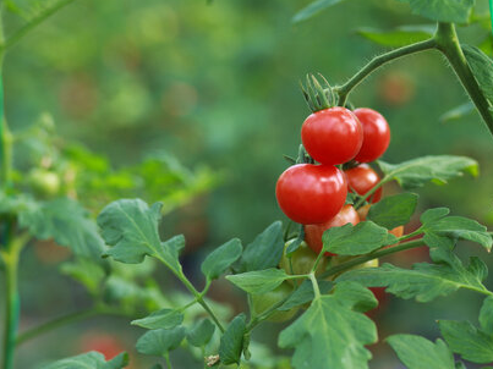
(1) Could you tell me the width of the red cherry tomato at column 311, row 193?
Solution: I'd say 0.030 m.
(2) Tell me the distance from the viewpoint to the tomato leaf at column 417, row 280.
Solution: Around 0.406 m.
(3) From this vantage point, how far off is the cherry tomato cluster at column 328, row 180?
Solution: 0.441 m from the camera.
